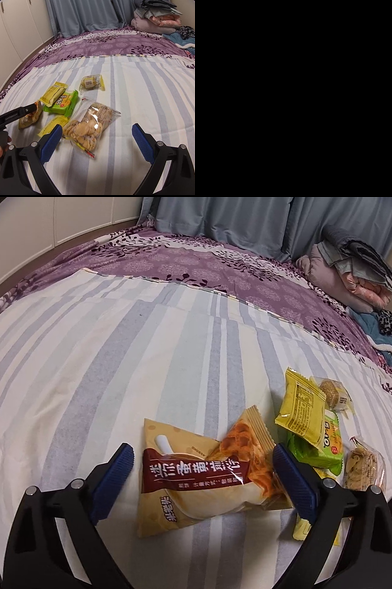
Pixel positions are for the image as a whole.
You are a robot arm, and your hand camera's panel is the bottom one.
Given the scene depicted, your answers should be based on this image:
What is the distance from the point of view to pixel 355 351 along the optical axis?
20.77 inches

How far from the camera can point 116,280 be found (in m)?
0.378

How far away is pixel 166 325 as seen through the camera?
22.7 cm

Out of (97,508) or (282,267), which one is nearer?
(97,508)

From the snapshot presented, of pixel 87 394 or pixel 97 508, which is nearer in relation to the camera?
pixel 97 508

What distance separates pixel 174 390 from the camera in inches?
6.55

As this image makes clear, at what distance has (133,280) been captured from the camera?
391 millimetres

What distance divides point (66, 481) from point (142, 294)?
374 millimetres

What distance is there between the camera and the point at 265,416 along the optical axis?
168 millimetres

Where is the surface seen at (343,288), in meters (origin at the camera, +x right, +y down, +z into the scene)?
(0.919, -0.661, 0.743)

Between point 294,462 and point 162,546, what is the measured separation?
0.099 meters

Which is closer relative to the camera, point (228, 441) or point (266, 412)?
point (228, 441)

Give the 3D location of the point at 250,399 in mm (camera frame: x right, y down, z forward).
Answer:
(53, 6, 177)

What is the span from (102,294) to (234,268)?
0.538m

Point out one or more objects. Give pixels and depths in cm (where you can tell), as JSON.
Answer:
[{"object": "clear cookie bag", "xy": [361, 465]}, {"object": "striped sheet", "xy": [83, 366], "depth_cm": 16.0}, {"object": "orange pastry packet", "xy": [248, 447], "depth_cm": 11.5}, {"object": "maroon label", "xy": [191, 477], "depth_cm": 9.6}, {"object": "yellow packet", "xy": [301, 408], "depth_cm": 13.0}, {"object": "green packet", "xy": [318, 453], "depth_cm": 12.3}]

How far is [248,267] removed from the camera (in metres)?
0.673

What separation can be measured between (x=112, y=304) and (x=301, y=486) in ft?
0.984

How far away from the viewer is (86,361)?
16.4 centimetres
